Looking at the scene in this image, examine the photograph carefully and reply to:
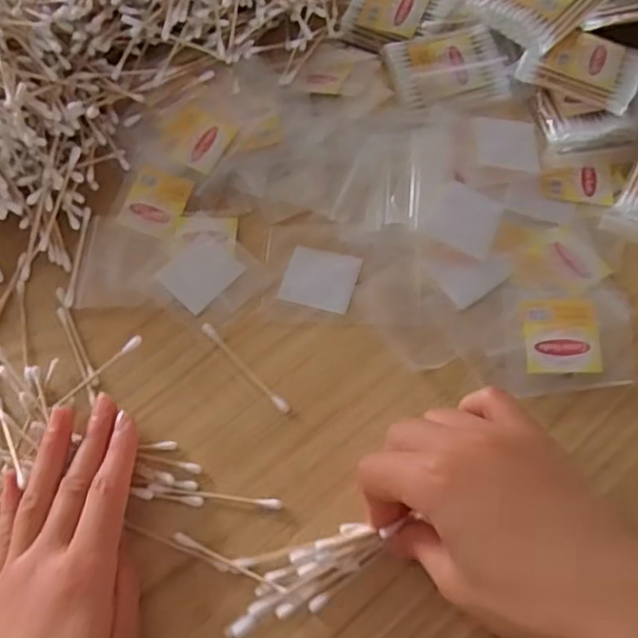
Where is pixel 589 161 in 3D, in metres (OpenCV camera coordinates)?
(0.169, -0.099, 0.402)

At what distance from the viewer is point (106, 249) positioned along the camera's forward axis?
15.10 inches

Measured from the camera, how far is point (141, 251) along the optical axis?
1.249 ft

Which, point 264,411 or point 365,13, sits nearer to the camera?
point 264,411

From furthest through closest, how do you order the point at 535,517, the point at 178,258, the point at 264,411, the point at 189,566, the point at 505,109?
the point at 505,109 → the point at 178,258 → the point at 264,411 → the point at 189,566 → the point at 535,517

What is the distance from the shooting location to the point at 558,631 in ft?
0.707

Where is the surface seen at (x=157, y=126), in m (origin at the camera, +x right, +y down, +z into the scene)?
(-0.103, -0.123, 0.412)

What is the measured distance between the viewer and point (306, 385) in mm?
344

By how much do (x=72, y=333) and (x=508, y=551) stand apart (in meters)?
0.255

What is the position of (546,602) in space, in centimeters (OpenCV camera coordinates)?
(7.7, 9.6, 21.8)

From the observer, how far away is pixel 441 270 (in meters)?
0.368

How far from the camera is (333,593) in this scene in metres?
0.298

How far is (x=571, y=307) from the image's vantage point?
351 mm

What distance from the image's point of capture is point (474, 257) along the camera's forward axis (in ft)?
1.214

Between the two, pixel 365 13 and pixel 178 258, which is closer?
pixel 178 258

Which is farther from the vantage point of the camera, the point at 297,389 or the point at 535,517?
the point at 297,389

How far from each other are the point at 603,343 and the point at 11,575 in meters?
0.307

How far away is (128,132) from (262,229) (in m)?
0.113

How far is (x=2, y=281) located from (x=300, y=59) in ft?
0.792

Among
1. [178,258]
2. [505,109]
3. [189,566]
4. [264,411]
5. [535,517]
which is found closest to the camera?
[535,517]

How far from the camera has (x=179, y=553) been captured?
307 mm

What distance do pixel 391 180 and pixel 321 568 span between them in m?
0.224

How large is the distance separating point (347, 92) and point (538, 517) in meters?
0.303
